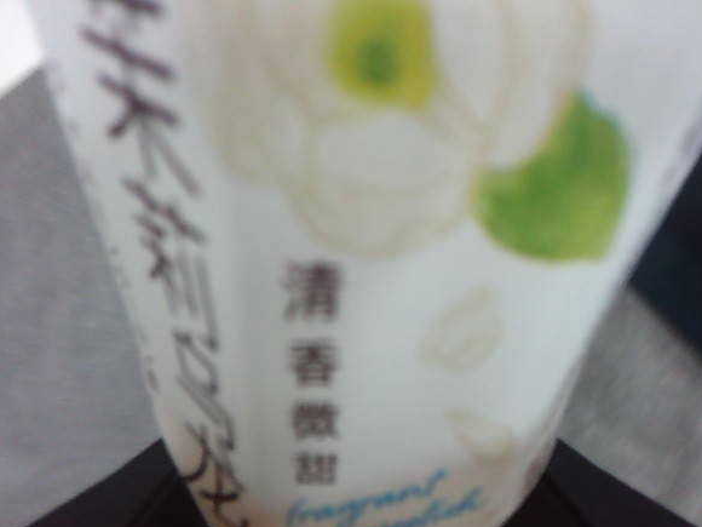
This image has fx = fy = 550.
### From the camera's point of view, is the spot at (15, 419) or the spot at (576, 513) farther away?
The spot at (15, 419)

### Which one is more in the foreground, the spot at (678, 502) or the spot at (246, 169)?
The spot at (246, 169)

### delta depth the spot at (57, 293) vs the spot at (460, 404)?
0.321 m

### From the camera, how far is the spot at (27, 517)?
0.316 m

